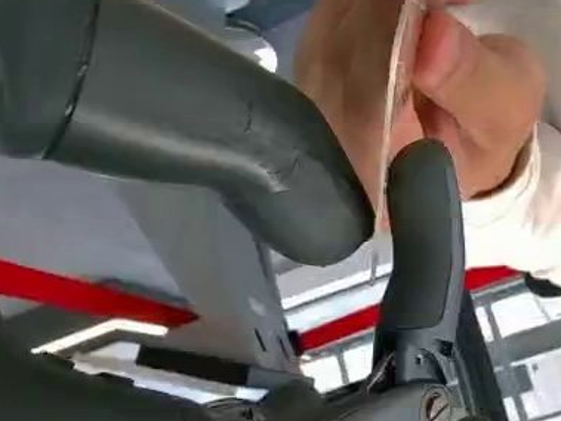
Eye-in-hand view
<question>If you measured straight from the spot at (x=216, y=362) to the spot at (x=267, y=359) with a ruler, what would you get? Use a full sentence.</question>
<answer>The direct distance between the spot at (x=216, y=362) and the spot at (x=267, y=359) works out to 0.10 m.</answer>
<question>From this vantage point, how far off is the spot at (x=267, y=359)? Use a full sentence.</question>
<answer>Seen from the camera, the spot at (x=267, y=359) lies at a depth of 1.16 m.</answer>
<question>Report the point-to-point distance between the spot at (x=339, y=294) and the spot at (x=79, y=234). Use a full sentence.</question>
<answer>The spot at (x=339, y=294) and the spot at (x=79, y=234) are 1.59 m apart.</answer>
